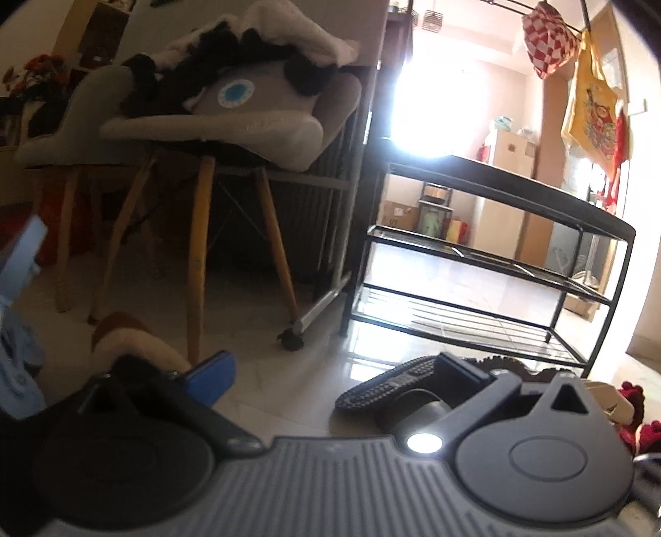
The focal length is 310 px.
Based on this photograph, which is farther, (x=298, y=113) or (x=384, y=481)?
(x=298, y=113)

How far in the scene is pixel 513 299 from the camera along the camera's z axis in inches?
57.41

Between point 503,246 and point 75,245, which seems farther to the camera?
point 503,246

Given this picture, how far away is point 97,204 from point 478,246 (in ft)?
9.758

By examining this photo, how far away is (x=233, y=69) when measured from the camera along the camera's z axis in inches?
22.95

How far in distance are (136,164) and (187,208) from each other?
1.352 ft

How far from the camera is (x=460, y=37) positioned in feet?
7.014

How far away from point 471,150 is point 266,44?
2961 mm

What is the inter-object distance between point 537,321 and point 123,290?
1.606 m

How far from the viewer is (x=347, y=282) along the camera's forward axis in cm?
102.2

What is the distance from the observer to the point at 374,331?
81.7 cm

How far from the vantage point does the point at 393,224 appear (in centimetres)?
295.3

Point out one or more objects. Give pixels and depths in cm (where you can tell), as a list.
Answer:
- wheeled frame leg (318,309): 72.6 cm
- black shoe rack (497,261)
- brown fluffy slipper (132,342): 34.3 cm
- red fluffy slipper (636,413)
- dark slipper (383,388): 49.8 cm
- grey chair (198,231): 44.6 cm

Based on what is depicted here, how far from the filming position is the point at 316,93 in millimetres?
604

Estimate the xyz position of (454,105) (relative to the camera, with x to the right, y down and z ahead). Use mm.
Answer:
(1323, -1912, 2727)

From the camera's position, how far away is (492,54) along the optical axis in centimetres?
228.3

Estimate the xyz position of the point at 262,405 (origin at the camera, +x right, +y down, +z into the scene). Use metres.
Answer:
(-0.114, 0.203, 0.466)

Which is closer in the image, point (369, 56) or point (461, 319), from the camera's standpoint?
point (369, 56)
